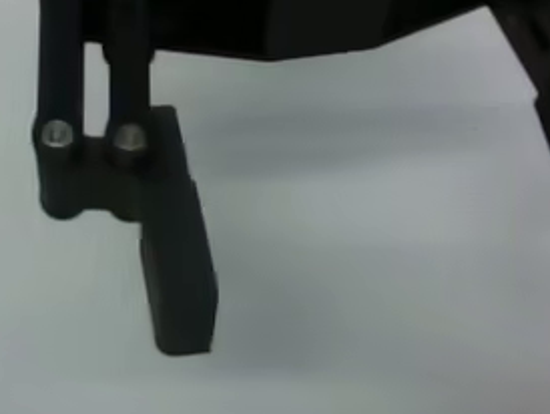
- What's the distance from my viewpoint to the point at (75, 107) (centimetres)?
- About 18.0 cm
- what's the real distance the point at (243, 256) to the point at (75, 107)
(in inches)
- About 4.5 in
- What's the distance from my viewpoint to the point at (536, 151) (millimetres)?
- About 316 mm
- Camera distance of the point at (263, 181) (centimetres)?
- About 30.9 cm
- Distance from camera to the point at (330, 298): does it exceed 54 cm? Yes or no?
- No
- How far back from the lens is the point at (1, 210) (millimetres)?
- About 302 mm
